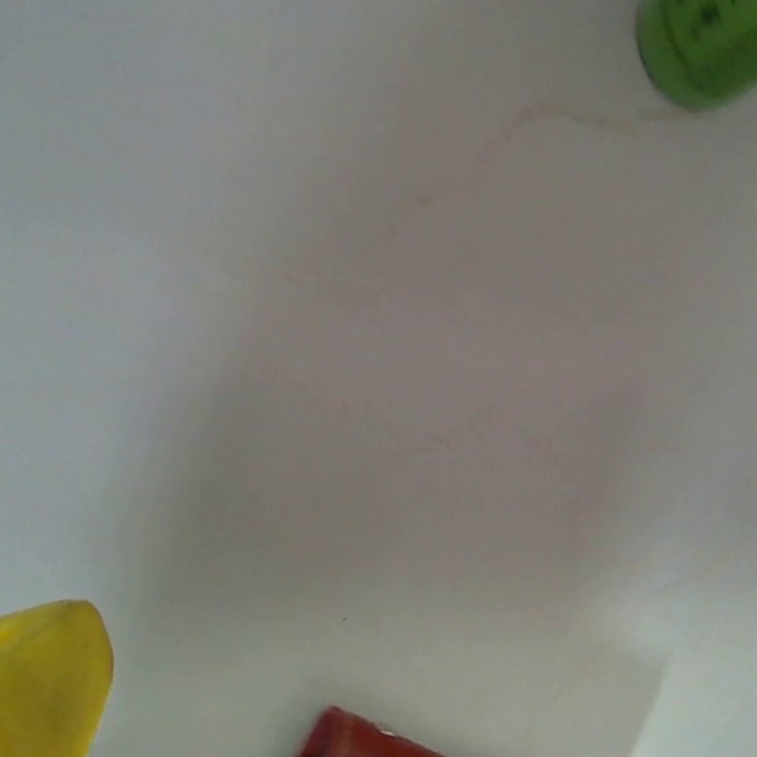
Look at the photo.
Q1. Tell me the sideways distance I'd have to cover to line up with the green bottle seen at x=721, y=25.
A1. 8.4 centimetres to the right

Q2. Depth of the green bottle seen at x=721, y=25 from the viewer?
A2. 20.8 centimetres

Q3. In the picture from the camera on the wrist, what's the up/down difference between the green bottle seen at x=721, y=25 and the gripper's direction line?
A3. 8.0 centimetres up

